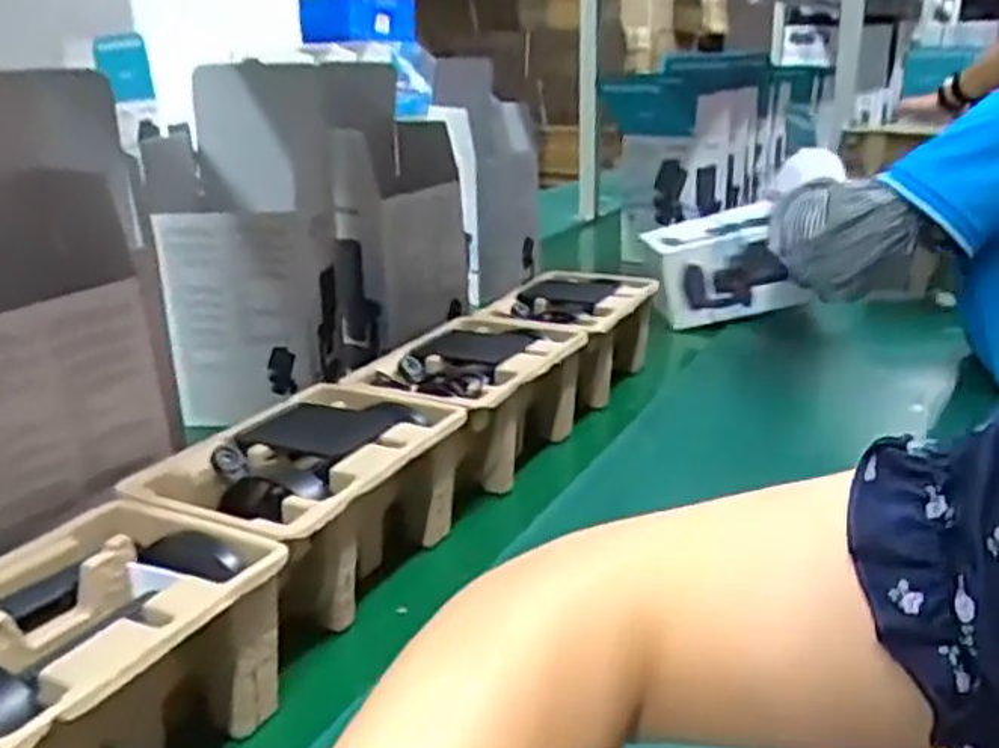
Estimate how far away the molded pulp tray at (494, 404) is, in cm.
87.7
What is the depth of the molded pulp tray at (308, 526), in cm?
67.6
